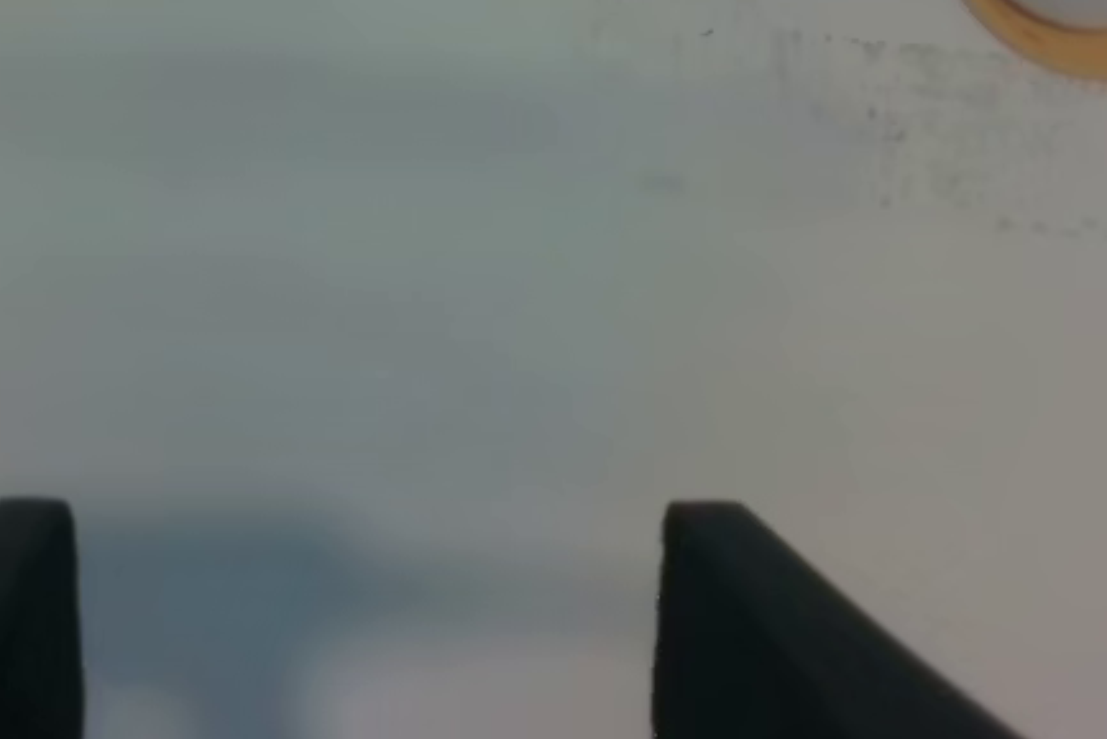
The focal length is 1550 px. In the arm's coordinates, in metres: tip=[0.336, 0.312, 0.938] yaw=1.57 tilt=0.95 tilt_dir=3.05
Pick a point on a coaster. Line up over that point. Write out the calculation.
Coaster: pixel (1080, 52)
Where the gripper would land: below the image
Error right in the image ≈ 0.222 m
Error up in the image ≈ 0.203 m
Image right, in the arm's axes = (cos(yaw), sin(yaw)) = (cos(1.57), sin(1.57)) = (0.001, 1.000)
Image up, in the arm's axes = (-sin(yaw), cos(yaw)) = (-1.000, 0.001)
Move = error right × image right + error up × image up = 0.222 × (0.001, 1.000) + 0.203 × (-1.000, 0.001) = (-0.203, 0.222) m
Goal = tip + move = (0.336, 0.312) + (-0.203, 0.222) = (0.133, 0.534) m
Length of the move = √((-0.203)² + 0.222²) = 0.301 m
Lined up before the move (within 0.02 m)? 0.301 ≥ 0.02, so no
